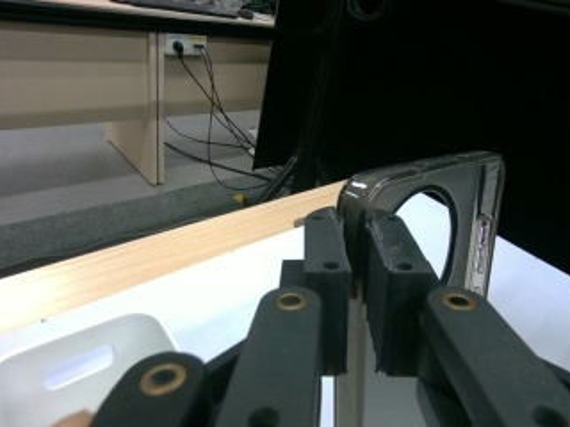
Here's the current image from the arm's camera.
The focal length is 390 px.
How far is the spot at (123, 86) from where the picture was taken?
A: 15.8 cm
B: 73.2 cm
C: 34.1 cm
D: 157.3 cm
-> D
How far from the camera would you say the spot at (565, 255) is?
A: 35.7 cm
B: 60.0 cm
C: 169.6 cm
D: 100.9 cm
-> D
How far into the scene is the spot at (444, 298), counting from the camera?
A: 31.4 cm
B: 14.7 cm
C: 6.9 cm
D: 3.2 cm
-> C
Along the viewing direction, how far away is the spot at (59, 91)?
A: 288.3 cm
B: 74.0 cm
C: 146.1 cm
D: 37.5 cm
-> C
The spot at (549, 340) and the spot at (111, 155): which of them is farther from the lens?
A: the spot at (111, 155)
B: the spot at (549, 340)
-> A
